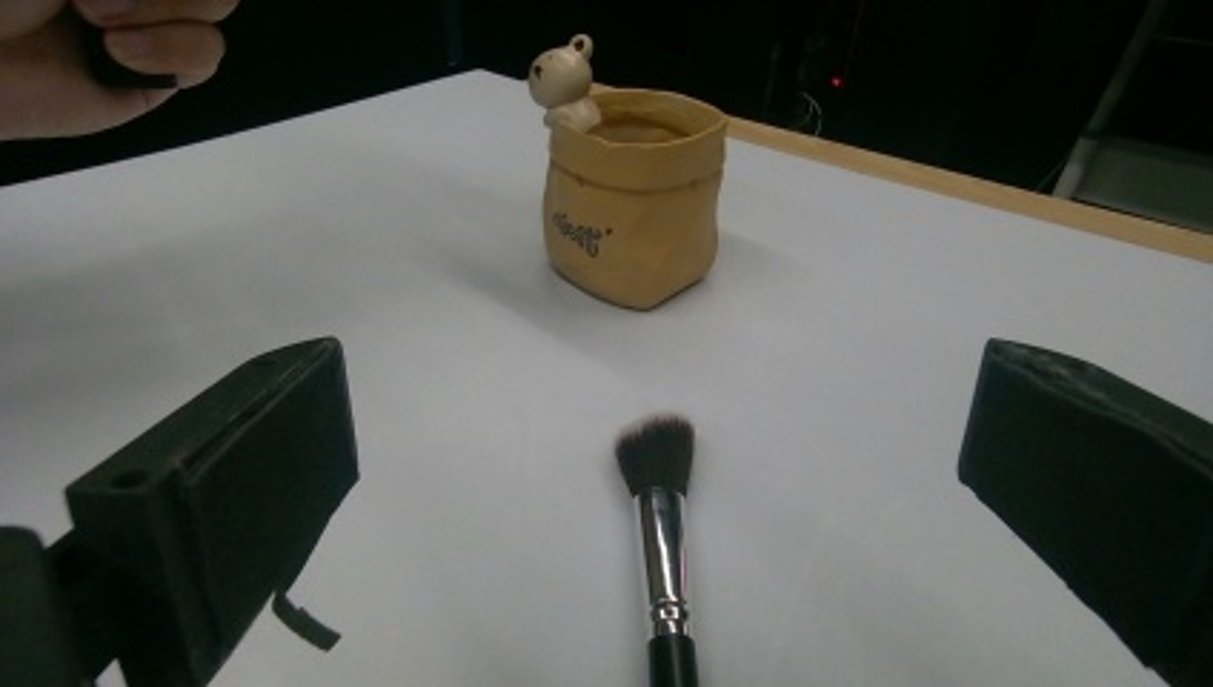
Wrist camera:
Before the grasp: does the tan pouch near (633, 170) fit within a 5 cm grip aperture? nope
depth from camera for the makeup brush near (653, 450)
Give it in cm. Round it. 20 cm
